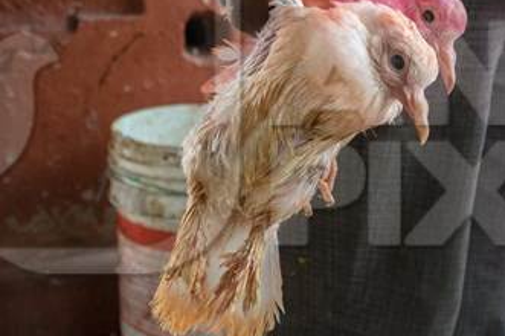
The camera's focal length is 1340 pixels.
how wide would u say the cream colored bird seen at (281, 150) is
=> 0.10 meters
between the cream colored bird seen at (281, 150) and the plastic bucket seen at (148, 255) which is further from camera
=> the plastic bucket
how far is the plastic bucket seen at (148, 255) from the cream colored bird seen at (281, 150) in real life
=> 0.99 meters
